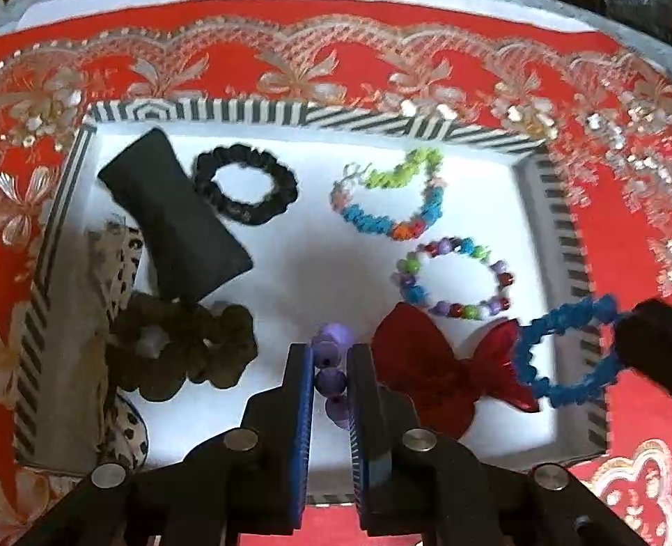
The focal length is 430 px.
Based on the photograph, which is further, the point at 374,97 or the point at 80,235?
the point at 374,97

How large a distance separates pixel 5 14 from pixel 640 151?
0.731 m

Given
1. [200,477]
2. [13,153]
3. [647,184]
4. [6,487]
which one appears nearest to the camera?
[200,477]

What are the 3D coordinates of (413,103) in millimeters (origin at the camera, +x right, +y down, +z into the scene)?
(63, -137, 325)

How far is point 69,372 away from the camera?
19.3cm

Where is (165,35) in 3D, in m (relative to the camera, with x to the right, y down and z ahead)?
(-0.152, -0.208, 0.316)

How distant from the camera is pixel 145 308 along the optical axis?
0.701ft

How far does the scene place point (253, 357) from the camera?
217 mm

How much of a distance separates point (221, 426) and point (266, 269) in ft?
0.311

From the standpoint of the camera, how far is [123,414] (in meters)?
0.201

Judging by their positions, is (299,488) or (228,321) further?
(228,321)

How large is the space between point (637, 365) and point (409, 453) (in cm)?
8.6

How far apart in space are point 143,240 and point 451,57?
0.317 metres

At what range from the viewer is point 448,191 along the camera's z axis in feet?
0.962

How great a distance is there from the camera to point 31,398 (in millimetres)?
178

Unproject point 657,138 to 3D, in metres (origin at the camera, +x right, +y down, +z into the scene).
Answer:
(0.385, -0.154, 0.387)

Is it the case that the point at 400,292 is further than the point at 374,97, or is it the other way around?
the point at 374,97

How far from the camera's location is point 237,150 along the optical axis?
26.2 centimetres

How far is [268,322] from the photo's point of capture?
0.787 feet

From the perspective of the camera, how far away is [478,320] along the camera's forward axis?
0.854ft

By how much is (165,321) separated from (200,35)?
25.7cm

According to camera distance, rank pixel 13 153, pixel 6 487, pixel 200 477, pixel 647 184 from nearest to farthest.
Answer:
pixel 200 477, pixel 6 487, pixel 13 153, pixel 647 184

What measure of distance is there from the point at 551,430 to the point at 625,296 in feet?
0.451
